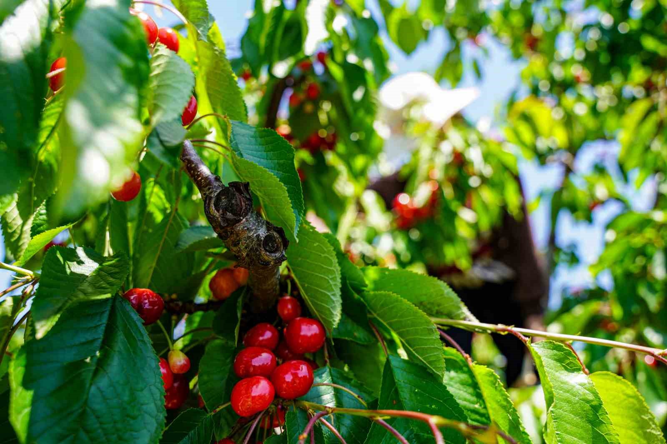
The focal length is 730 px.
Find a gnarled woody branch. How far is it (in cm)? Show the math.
Pixel: (241, 228)
Endpoints: (186, 140), (278, 292)
Size in pixels = sqrt((278 - 186)^2 + (292 - 140)^2) = 178 px
Real size ≈ 8.4 cm
Distance = focal length * real size / size in pixels = 730 * 8.4 / 178 = 34.4 cm
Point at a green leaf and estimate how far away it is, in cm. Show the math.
Pixel: (271, 160)
Endpoints: (237, 121), (304, 212)
Size in pixels = sqrt((304 - 237)^2 + (212 - 121)^2) = 113 px
Real size ≈ 5.6 cm
Distance = focal length * real size / size in pixels = 730 * 5.6 / 113 = 36.2 cm
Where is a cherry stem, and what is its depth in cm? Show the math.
Pixel: (343, 388)
Endpoints: (313, 384), (367, 405)
Size in pixels = sqrt((367 - 313)^2 + (405 - 384)^2) = 58 px
Real size ≈ 3.0 cm
Distance = focal length * real size / size in pixels = 730 * 3.0 / 58 = 37.8 cm
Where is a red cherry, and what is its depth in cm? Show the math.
Pixel: (252, 395)
Endpoints: (231, 407), (272, 384)
Size in pixels = sqrt((272 - 231)^2 + (407 - 384)^2) = 47 px
Real size ≈ 2.2 cm
Distance = focal length * real size / size in pixels = 730 * 2.2 / 47 = 34.2 cm
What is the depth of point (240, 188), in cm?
34.2
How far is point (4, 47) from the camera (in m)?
0.271
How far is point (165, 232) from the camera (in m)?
0.427
